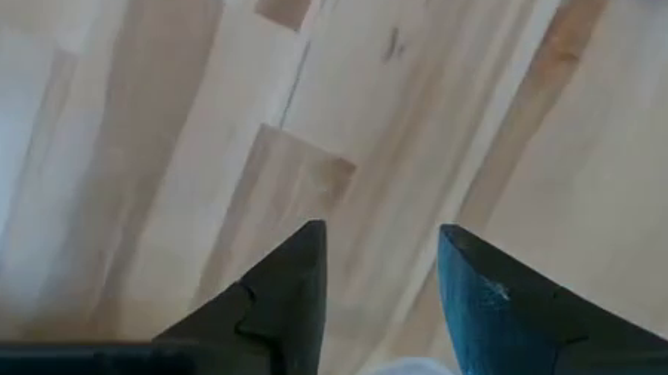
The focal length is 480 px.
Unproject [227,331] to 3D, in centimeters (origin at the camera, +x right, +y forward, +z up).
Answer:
(-1.3, 6.2, -1.8)

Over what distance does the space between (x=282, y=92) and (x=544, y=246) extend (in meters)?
0.121

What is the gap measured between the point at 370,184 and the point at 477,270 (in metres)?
0.114

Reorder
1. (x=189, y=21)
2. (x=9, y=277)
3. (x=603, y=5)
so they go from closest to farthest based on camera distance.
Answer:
(x=603, y=5)
(x=189, y=21)
(x=9, y=277)

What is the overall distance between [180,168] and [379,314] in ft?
0.348

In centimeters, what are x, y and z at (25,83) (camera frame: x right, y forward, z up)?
(-14.1, 21.9, 4.8)

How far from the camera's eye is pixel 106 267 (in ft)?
0.741

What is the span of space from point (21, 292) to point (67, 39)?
4.89 inches

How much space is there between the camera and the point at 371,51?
0.187 meters

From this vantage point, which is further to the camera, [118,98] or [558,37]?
[118,98]

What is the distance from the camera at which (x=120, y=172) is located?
0.217 meters

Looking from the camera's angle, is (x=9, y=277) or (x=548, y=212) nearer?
(x=548, y=212)

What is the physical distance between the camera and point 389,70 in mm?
187

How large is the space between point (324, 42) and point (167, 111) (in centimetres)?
7.5

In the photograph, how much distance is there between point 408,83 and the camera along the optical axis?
186 millimetres

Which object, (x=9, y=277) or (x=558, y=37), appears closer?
(x=558, y=37)

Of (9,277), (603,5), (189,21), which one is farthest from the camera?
(9,277)

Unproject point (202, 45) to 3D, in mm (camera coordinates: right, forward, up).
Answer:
(-55, 200, 60)

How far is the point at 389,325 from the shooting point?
0.667 feet

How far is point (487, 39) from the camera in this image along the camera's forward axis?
0.584 ft

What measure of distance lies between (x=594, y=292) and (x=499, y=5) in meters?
0.116

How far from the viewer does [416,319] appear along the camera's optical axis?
20.1 centimetres

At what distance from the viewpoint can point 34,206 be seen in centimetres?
22.8
